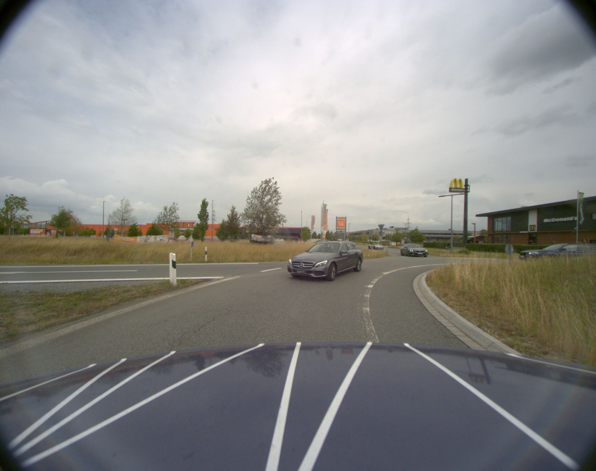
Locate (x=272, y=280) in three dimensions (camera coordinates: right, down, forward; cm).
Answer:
(-110, 171, 850)

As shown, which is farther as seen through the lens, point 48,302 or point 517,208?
point 517,208

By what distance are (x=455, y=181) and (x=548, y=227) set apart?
959 inches

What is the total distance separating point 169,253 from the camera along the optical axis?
1815 centimetres

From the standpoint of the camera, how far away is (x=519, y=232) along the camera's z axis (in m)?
47.6

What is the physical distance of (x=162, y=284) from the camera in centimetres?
760

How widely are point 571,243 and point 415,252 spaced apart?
128 ft

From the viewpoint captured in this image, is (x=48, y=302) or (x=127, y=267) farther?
(x=127, y=267)

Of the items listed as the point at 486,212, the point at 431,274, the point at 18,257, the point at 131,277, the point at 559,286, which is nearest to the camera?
the point at 559,286

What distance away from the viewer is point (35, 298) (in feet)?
19.0

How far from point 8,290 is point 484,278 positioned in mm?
15984

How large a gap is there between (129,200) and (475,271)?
47847 millimetres

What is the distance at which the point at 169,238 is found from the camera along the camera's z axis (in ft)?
97.1

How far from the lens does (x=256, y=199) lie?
104 ft

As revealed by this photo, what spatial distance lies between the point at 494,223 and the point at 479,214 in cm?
386

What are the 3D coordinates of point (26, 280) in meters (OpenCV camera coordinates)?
(-10.36, 1.63, 7.96)

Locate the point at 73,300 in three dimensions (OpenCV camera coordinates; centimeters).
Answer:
(-607, 168, 564)

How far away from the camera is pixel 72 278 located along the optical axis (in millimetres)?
8416

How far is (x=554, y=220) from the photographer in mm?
40146

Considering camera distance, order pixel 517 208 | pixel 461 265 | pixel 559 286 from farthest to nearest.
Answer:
pixel 517 208
pixel 461 265
pixel 559 286

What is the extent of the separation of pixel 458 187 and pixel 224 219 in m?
64.5

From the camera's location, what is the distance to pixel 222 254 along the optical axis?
60.0ft

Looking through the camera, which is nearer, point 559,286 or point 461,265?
point 559,286
